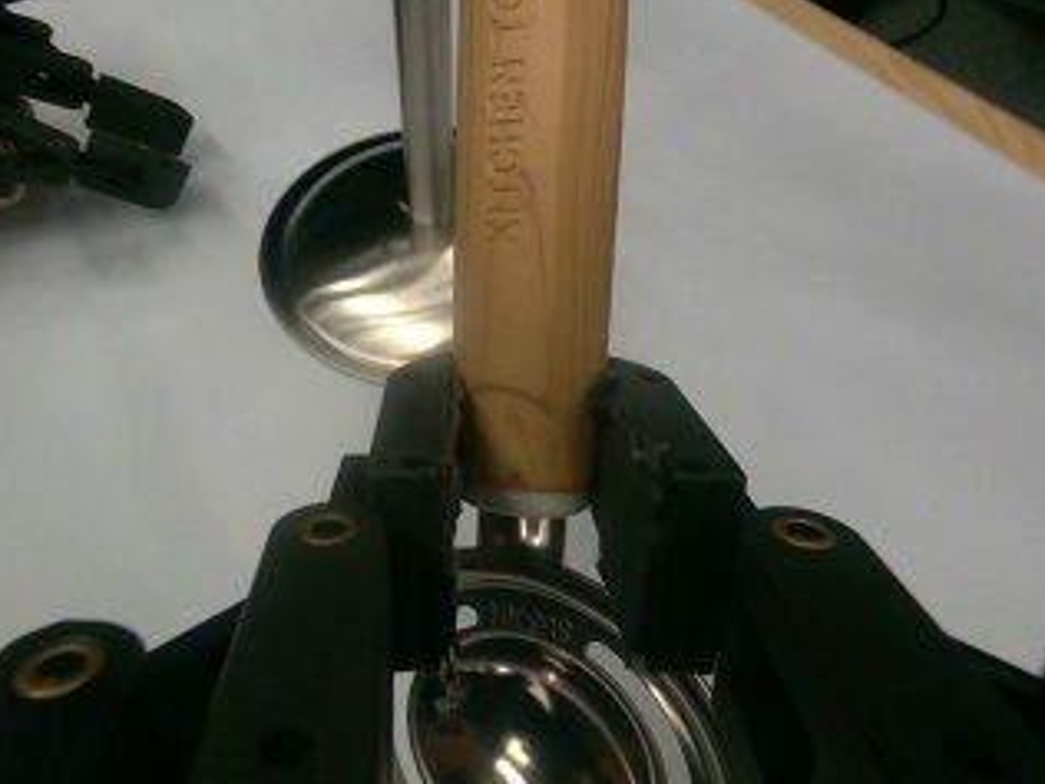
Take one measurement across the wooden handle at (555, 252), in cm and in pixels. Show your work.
Actual size ≈ 2.0 cm
Endpoints: (457, 249), (609, 254)
Size in pixels = √((609 − 457)² + (254 − 249)²) = 152 px
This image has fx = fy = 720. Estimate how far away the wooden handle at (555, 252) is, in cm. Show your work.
Distance from the camera = focal length × actual size / size in pixels = 720 × 2.0 / 152 = 9.5 cm
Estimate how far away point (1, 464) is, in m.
0.258
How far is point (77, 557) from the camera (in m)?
0.239
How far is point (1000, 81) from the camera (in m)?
1.354
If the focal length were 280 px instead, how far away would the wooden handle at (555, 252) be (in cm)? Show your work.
Distance from the camera = focal length × actual size / size in pixels = 280 × 2.0 / 152 = 3.7 cm
